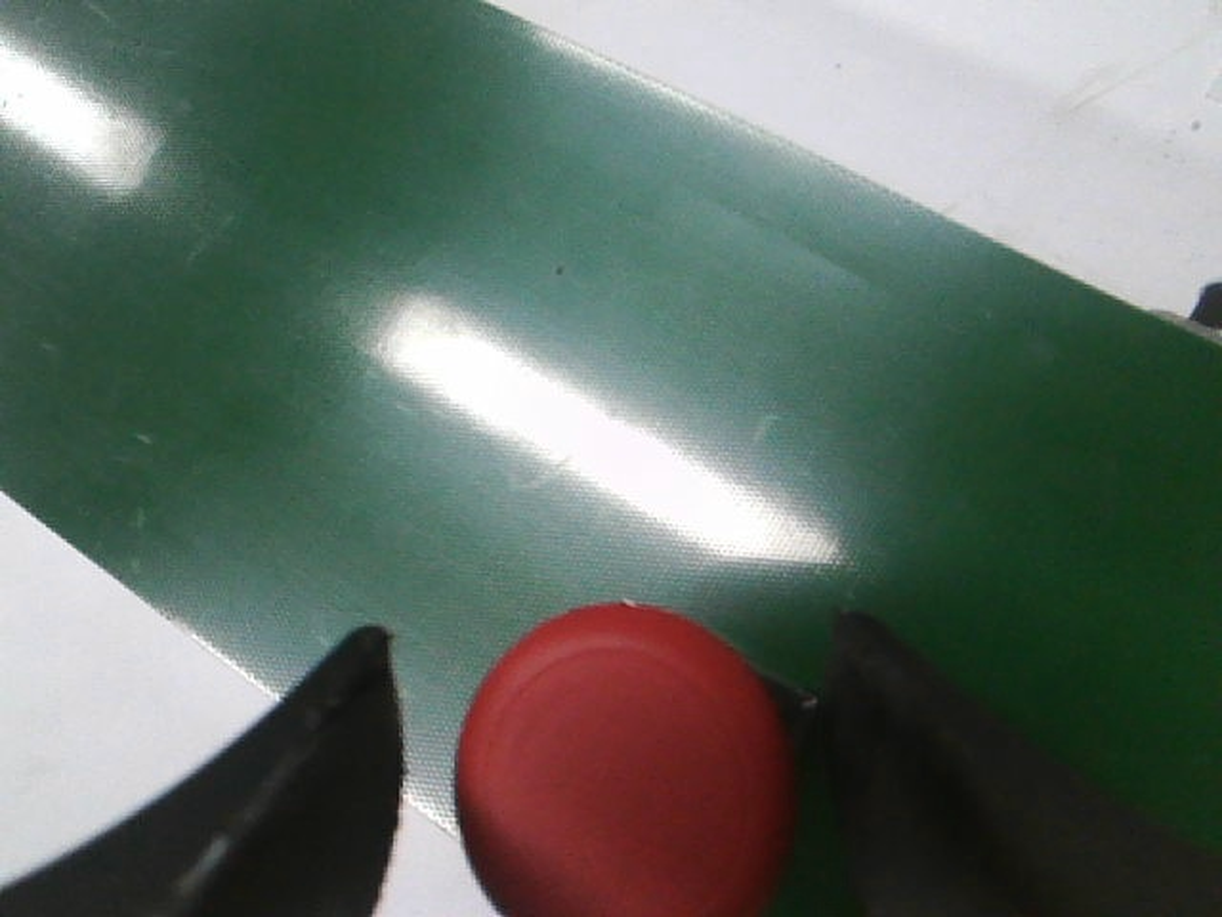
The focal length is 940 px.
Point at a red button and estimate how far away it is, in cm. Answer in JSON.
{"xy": [625, 759], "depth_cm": 10.9}
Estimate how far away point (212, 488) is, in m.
0.201
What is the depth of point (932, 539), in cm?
17.1
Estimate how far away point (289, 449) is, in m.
0.199
